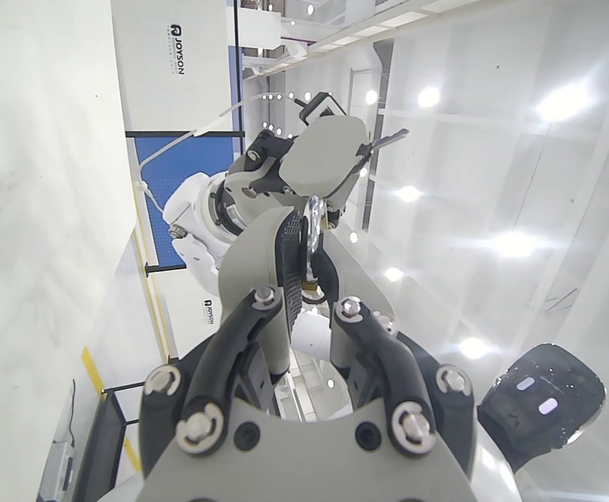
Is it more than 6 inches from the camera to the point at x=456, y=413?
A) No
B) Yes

A

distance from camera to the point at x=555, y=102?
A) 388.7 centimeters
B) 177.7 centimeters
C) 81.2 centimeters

A

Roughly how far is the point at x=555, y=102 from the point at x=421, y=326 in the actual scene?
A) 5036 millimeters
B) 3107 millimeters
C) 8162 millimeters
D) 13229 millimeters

A

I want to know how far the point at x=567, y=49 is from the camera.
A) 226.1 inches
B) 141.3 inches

B

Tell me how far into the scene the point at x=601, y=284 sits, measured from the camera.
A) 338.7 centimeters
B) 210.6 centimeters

A

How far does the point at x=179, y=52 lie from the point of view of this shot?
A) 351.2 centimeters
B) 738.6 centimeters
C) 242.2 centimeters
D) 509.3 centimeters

C

